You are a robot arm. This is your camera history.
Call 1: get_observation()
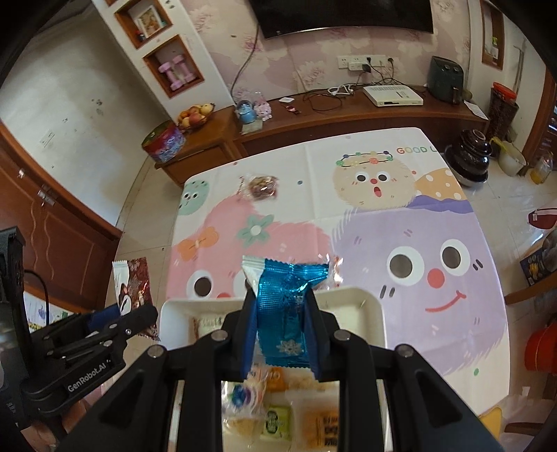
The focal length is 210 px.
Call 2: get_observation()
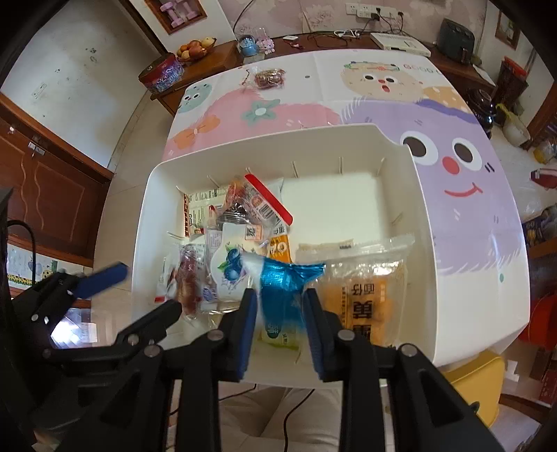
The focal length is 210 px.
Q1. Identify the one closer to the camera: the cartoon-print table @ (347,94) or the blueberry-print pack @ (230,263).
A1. The blueberry-print pack

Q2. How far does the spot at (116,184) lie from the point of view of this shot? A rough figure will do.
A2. 58 inches

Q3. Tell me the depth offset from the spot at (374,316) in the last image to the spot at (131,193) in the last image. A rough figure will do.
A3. 47 inches

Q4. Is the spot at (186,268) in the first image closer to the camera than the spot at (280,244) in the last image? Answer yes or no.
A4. No

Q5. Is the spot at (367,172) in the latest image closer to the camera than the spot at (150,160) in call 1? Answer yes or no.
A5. Yes

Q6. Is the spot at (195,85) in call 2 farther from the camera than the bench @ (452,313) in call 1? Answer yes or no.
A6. Yes

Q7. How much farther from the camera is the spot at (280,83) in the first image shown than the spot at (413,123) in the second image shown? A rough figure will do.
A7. 34 inches

